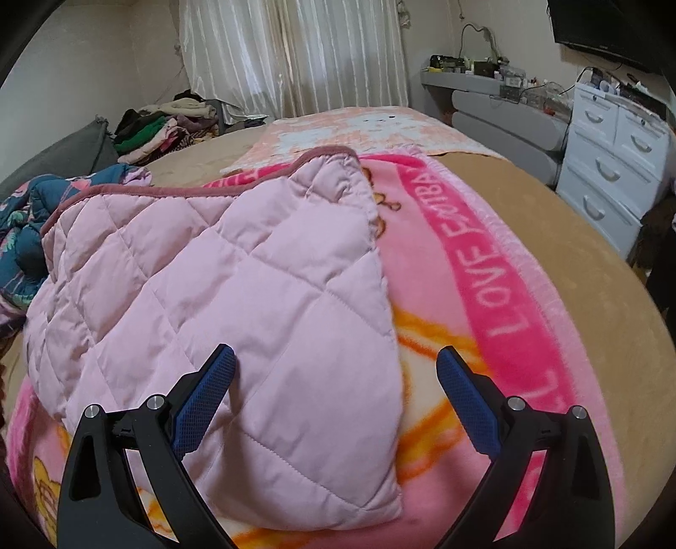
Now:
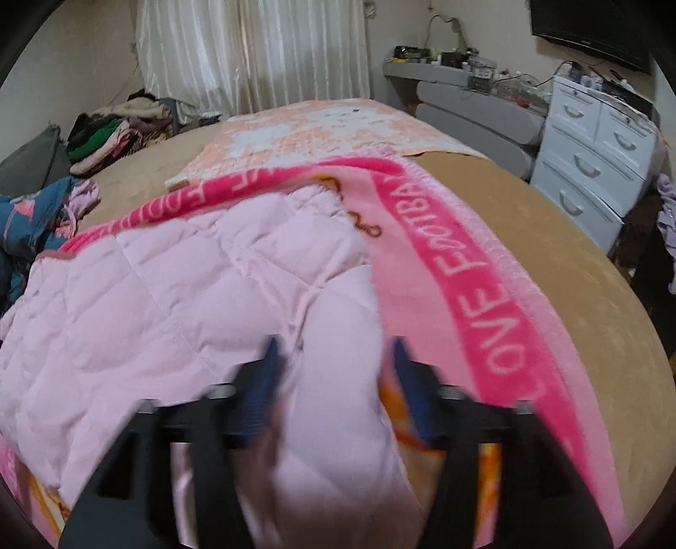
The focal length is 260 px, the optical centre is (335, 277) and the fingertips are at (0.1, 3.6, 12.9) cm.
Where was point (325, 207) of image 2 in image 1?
[355, 189]
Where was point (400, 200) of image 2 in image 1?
[419, 186]
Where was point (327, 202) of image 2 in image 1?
[357, 185]
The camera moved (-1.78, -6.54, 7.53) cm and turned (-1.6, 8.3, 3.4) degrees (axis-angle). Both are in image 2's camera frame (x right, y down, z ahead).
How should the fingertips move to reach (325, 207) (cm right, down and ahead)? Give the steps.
In image 1: (355, 189)
Lens distortion: too large to triangulate
Estimated depth ≈ 20.1 cm
Right of the camera ≈ -0.9 cm
Down from the camera ≈ -5.5 cm
Offset = (right, down, depth) - fingertips = (-0.9, -5.5, 20.1) - (0.1, 3.6, 12.9) = (-1.0, -9.1, 7.2) cm
Would closing now pinch that exact spot? no
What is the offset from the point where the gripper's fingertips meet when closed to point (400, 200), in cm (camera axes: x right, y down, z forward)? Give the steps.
In image 1: (419, 186)
Lens distortion: too large to triangulate
Estimated depth ≈ 34.0 cm
Right of the camera ≈ 8.9 cm
Down from the camera ≈ -10.6 cm
Offset = (right, down, depth) - fingertips = (8.9, -10.6, 34.0) - (0.1, 3.6, 12.9) = (8.8, -14.2, 21.1) cm
Would closing now pinch that exact spot? no
